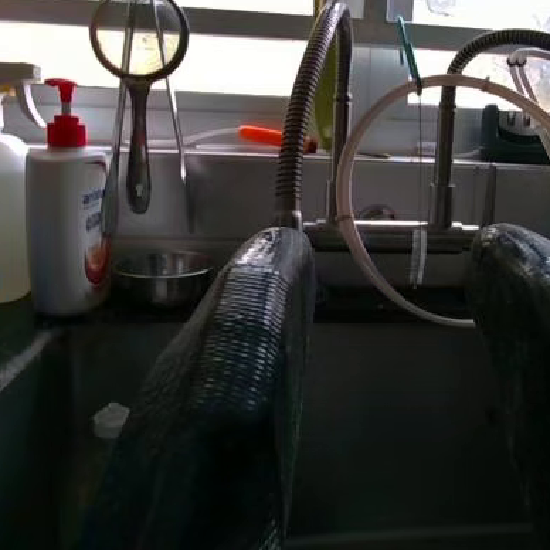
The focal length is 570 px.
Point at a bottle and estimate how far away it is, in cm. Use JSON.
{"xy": [67, 173], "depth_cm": 44.9}
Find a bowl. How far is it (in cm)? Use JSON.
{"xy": [152, 279], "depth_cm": 48.0}
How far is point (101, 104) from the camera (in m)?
0.508
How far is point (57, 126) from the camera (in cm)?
46.3
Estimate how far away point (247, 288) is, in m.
0.071
